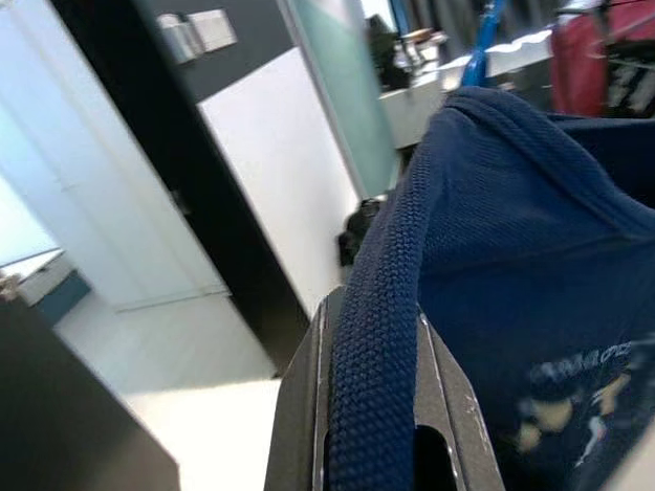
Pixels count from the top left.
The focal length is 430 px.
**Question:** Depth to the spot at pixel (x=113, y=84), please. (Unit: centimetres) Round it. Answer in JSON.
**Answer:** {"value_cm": 87}

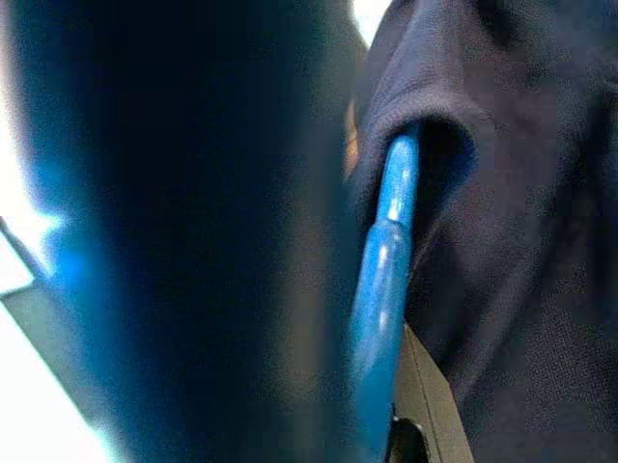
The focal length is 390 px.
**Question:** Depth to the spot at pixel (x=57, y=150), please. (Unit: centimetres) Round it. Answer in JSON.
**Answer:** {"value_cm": 18}

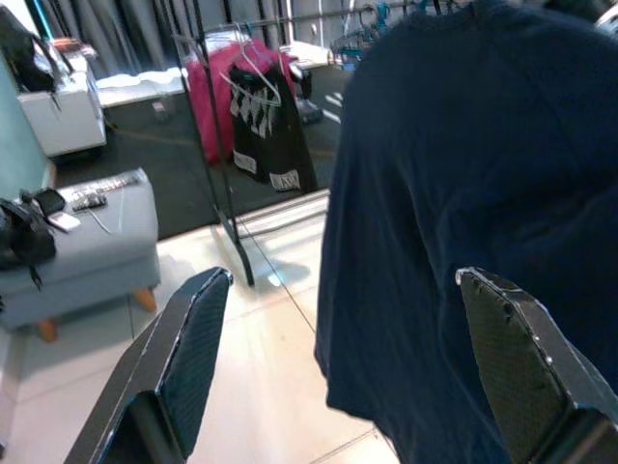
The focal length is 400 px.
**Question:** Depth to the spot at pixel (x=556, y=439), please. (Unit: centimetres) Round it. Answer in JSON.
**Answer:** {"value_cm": 7}

